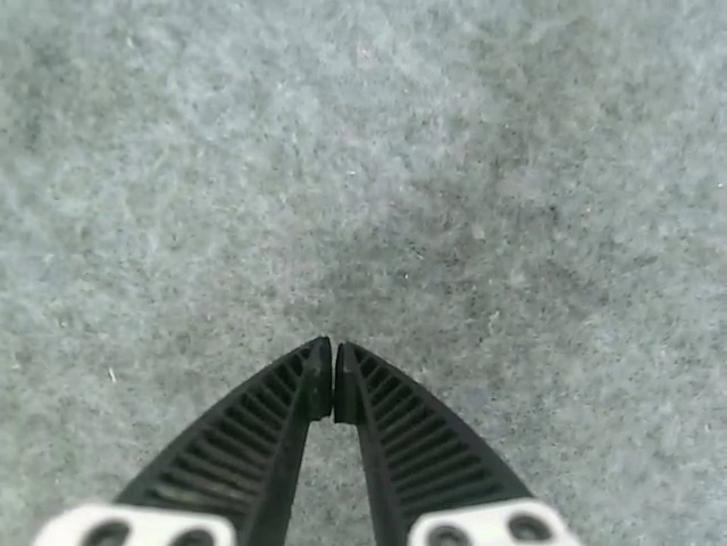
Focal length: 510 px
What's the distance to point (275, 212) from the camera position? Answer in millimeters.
141mm.
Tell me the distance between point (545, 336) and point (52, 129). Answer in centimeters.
15cm.
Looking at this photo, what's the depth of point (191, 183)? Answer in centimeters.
14cm.
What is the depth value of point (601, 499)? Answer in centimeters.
16cm.
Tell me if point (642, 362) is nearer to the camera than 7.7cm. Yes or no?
No.
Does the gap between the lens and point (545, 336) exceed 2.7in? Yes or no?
Yes.
